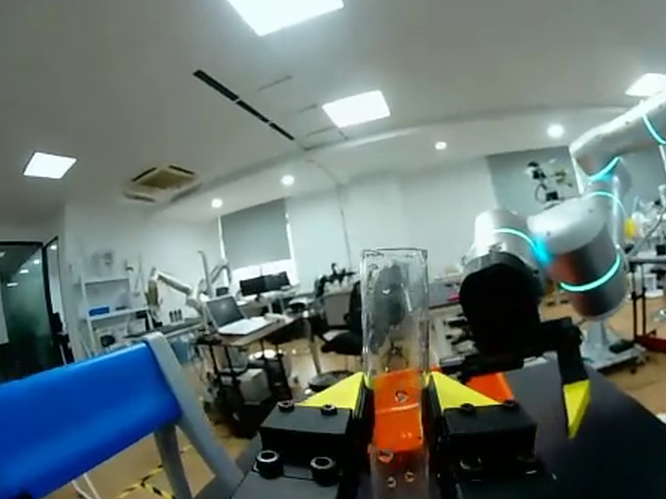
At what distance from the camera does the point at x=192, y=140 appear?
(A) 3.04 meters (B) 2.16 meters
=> A
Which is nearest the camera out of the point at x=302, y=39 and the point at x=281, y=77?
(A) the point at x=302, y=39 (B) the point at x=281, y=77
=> A
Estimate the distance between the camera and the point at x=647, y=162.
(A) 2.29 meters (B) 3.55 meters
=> B
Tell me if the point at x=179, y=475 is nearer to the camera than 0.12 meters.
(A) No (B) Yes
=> A
